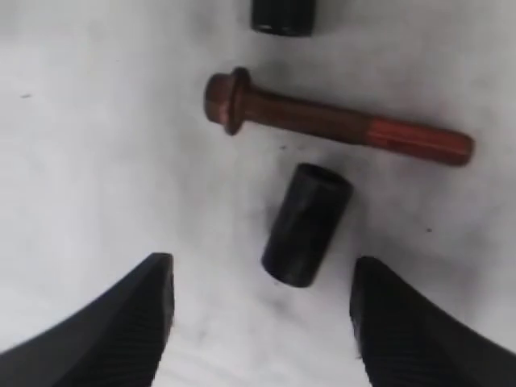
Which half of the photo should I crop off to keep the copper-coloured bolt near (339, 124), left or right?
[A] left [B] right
[A]
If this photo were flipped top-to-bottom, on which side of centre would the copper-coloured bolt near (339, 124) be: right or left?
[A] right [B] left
[A]
